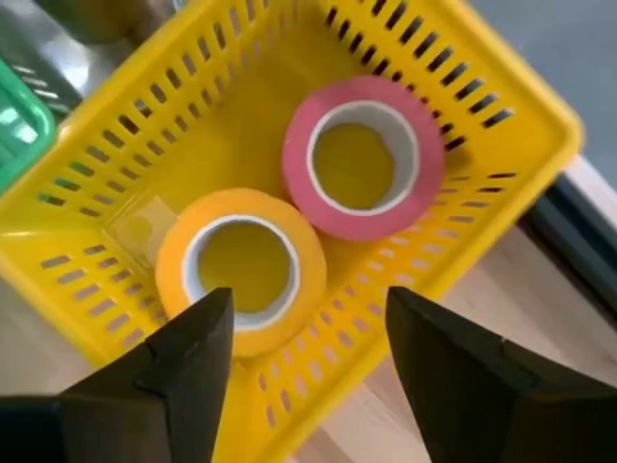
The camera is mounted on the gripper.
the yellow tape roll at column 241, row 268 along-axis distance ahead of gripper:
60 mm
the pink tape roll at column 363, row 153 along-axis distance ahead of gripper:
79 mm
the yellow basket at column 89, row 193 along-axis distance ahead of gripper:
47 mm
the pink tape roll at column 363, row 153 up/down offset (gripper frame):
25 mm up
